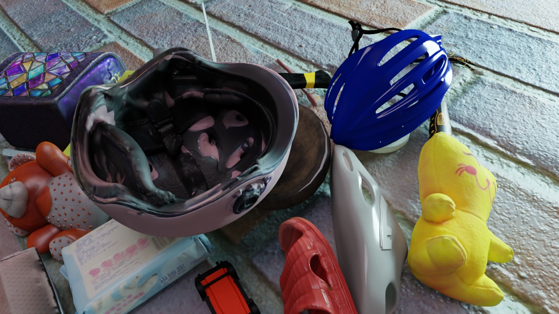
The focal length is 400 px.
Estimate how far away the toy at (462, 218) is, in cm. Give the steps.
Endpoints: (467, 146), (450, 297)
True span ≈ 18.6 cm
Apparent span = sqrt((467 - 450)^2 + (297 - 146)^2) = 152 px
Distance = focal length * true span / apparent span = 400 * 18.6 / 152 = 48.9 cm
